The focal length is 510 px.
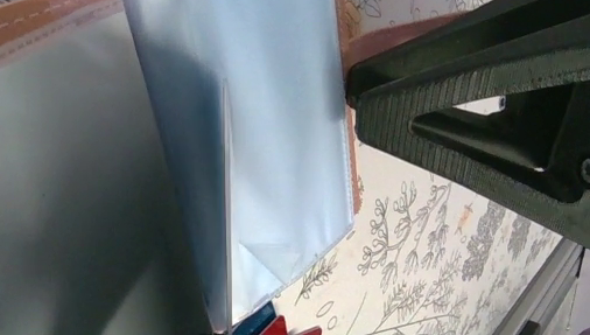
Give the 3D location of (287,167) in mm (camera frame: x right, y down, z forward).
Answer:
(-3, 0, 147)

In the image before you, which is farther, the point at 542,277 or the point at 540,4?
the point at 542,277

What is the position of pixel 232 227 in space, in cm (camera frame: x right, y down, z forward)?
(-1.7, 1.6, 13.4)

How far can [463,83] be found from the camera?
14.3 cm

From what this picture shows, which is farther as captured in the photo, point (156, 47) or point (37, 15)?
point (156, 47)

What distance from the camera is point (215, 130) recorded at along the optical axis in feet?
0.398

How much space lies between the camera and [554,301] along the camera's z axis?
605 mm

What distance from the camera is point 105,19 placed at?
3.92 inches

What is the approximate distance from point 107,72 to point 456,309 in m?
0.307

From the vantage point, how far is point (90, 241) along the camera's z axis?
103 mm

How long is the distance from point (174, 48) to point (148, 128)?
0.062 ft

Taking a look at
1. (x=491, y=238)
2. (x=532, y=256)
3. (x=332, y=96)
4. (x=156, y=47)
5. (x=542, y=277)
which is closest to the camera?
(x=156, y=47)

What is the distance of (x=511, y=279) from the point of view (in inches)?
17.60

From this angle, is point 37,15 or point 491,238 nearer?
point 37,15

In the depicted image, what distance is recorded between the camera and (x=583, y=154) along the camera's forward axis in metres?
0.152

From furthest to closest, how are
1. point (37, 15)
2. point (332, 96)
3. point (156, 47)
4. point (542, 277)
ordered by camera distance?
point (542, 277) → point (332, 96) → point (156, 47) → point (37, 15)

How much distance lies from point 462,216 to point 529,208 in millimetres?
160

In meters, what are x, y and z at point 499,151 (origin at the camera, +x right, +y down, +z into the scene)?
(0.064, -0.005, 0.172)

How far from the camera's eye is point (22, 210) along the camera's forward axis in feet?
0.292

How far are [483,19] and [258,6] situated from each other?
7.7 centimetres

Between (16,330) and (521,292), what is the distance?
1.587ft

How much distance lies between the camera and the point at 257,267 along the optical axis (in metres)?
0.144

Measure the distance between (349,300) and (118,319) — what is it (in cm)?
12.9
